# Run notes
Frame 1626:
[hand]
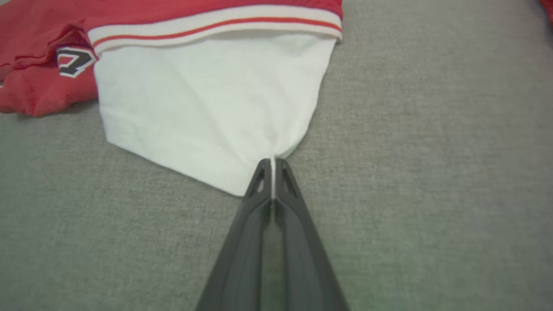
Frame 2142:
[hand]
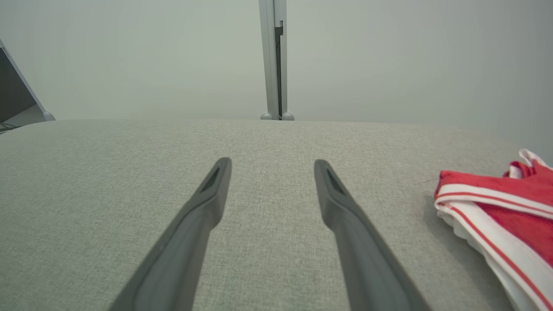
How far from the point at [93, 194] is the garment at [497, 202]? 39.1 centimeters.
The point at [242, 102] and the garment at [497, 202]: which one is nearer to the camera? The garment at [497, 202].
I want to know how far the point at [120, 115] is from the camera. 79.1 centimeters.
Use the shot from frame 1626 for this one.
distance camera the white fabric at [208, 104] 11.8 centimeters.
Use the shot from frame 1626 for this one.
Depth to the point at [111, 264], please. 8.6 centimeters.
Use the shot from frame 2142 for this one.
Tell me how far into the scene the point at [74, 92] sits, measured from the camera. 76.8 centimeters.
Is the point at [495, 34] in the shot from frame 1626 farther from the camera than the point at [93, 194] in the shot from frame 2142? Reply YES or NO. NO.
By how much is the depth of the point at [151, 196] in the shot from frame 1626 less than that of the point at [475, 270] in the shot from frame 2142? 5.8 centimeters.
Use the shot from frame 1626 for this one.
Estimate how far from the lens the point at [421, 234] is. 8.0 centimeters.
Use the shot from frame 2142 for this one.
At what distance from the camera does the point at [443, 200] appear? 17.3 centimeters.
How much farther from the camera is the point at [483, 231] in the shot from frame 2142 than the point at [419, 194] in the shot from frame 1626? 6.1 centimeters.
